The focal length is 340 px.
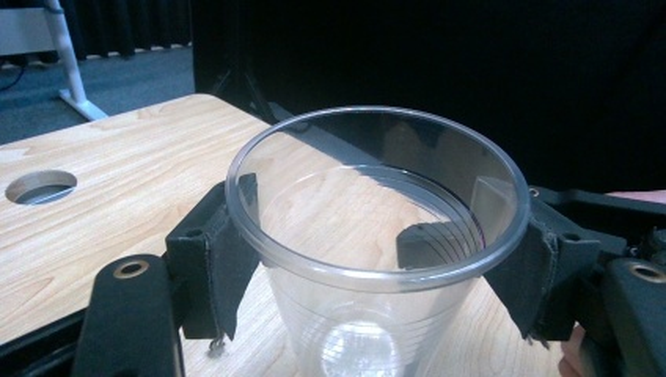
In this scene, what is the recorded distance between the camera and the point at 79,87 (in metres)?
1.417

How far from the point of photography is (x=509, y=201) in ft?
0.266

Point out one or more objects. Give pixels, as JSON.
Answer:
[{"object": "clear cup", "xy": [376, 236]}]

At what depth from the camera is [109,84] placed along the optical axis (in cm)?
171.4

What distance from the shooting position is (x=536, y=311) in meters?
0.074

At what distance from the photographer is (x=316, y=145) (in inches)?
4.67

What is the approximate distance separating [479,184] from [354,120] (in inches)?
1.87

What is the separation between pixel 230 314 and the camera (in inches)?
3.23

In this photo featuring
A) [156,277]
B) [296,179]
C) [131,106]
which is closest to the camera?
[156,277]

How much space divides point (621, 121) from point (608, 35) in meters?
0.182

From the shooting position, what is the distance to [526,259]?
7.6 cm

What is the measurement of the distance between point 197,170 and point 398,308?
33.4 cm

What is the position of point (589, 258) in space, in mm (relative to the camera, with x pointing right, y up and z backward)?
(51, -14, -68)

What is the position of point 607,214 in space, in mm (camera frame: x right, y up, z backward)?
(114, -11, -141)

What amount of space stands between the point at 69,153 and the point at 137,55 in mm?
2094

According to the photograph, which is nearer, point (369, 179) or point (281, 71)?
point (369, 179)

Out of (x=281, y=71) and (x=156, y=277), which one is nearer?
(x=156, y=277)

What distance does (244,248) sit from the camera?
0.088m
